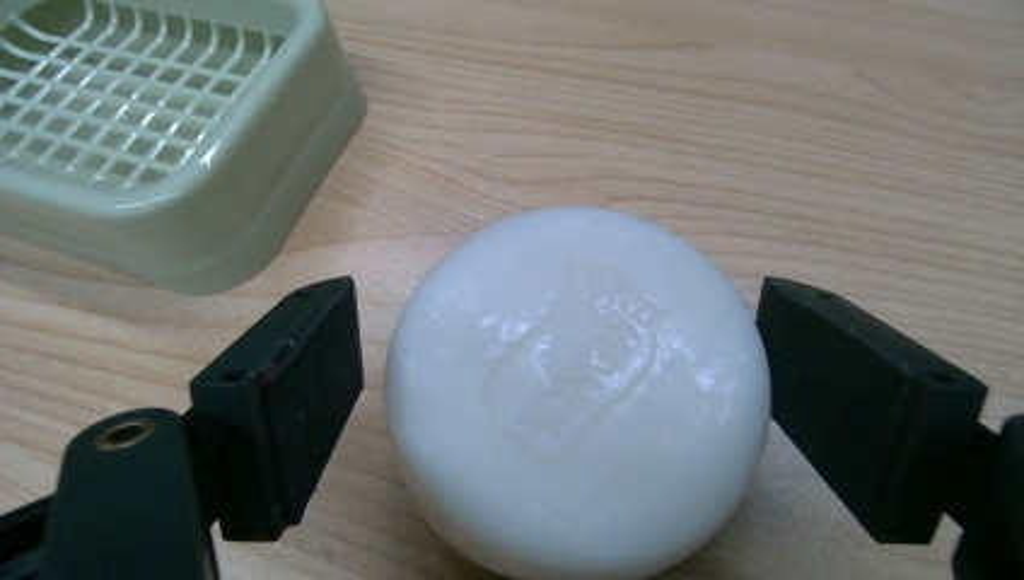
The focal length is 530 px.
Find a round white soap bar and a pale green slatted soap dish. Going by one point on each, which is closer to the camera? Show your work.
Round white soap bar: at (578, 385), depth ≈ 7.2 cm
Pale green slatted soap dish: at (182, 102), depth ≈ 15.1 cm
Comparison: 7.2 < 15.1
Closer: round white soap bar
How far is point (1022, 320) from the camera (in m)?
0.121
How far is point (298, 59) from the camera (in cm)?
13.0
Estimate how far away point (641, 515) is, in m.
0.075
